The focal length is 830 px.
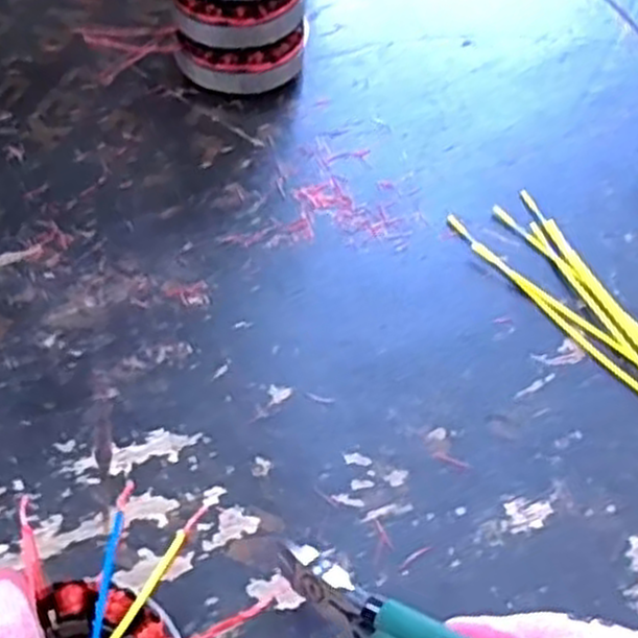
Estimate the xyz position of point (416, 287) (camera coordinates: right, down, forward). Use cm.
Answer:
(5.3, -1.8, 46.7)

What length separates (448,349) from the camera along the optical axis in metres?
0.45

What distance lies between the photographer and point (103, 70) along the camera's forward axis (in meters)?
0.55

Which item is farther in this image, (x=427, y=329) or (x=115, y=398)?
(x=427, y=329)

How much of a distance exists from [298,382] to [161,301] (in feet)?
0.29

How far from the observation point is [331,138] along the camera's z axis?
527 millimetres

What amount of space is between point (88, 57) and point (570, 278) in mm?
347

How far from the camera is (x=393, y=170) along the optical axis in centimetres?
51.4

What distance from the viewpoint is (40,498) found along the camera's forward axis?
14.87 inches

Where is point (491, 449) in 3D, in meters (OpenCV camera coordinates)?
(0.083, 0.063, 0.416)

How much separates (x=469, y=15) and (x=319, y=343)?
300 mm

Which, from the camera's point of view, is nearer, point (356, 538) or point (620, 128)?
point (356, 538)

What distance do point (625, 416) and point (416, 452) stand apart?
11.0 cm

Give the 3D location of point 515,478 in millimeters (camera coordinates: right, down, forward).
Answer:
(92, 76, 408)

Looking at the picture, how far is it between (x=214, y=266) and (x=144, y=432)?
0.11 metres

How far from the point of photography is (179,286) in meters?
0.45

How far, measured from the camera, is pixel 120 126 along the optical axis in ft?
1.70

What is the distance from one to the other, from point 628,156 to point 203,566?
0.36 meters

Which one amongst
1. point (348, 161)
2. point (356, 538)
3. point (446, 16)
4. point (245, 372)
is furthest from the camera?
point (446, 16)

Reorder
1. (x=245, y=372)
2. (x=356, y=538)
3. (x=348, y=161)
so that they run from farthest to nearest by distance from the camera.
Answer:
(x=348, y=161), (x=245, y=372), (x=356, y=538)

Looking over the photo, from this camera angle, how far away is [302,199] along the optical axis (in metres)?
0.50

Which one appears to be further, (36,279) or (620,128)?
(620,128)

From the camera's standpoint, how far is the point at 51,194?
0.48m
